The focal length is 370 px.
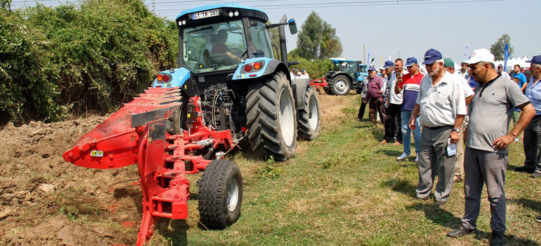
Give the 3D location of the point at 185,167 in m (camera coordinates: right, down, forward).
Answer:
(-1.29, 0.68, 5.64)

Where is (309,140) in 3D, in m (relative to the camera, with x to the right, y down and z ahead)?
(0.82, 0.37, 7.73)

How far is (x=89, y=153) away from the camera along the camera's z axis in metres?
2.82

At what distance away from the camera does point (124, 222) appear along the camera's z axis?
11.1 feet

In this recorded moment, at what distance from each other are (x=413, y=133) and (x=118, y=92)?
7.45 meters

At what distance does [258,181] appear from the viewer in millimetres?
4984

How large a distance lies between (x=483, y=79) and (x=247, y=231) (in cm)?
250

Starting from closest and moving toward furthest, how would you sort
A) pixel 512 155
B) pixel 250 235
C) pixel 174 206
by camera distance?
pixel 174 206 → pixel 250 235 → pixel 512 155

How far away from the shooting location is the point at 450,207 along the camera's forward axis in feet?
12.8

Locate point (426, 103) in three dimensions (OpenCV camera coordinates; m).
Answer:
(1.67, -0.21, 3.98)

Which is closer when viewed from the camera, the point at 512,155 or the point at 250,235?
the point at 250,235

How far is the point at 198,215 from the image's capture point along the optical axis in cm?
369

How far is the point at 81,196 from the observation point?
384cm

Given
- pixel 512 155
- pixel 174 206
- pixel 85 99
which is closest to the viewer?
pixel 174 206

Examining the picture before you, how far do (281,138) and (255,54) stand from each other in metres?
1.43

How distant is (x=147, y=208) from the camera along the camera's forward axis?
115 inches

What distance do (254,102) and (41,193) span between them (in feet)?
9.46

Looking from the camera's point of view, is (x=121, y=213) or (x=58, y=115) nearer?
(x=121, y=213)

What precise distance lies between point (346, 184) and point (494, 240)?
73.0 inches

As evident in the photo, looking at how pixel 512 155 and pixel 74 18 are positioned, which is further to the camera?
pixel 74 18

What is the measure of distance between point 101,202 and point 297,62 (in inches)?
169

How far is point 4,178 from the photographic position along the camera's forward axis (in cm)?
399

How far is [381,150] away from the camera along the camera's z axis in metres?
6.86
